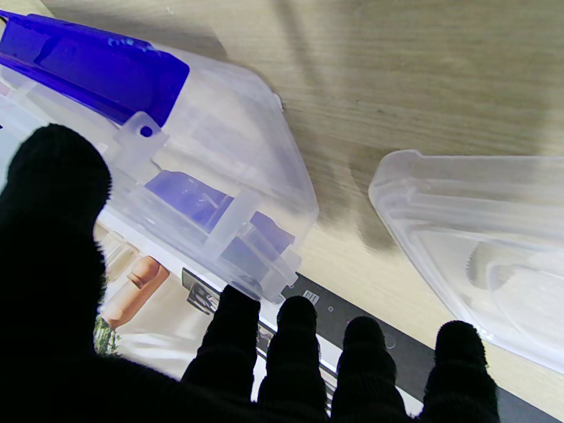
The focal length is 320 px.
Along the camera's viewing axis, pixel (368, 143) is 11.0 cm out.
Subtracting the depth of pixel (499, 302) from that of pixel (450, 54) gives -7.3 cm.
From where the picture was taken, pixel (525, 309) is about 13.7 cm away.
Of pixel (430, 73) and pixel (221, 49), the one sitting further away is pixel (221, 49).
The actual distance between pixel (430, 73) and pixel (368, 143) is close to 3.5 cm.
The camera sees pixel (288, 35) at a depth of 9.2 cm.
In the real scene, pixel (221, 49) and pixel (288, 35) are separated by 3.4 cm, point to point.
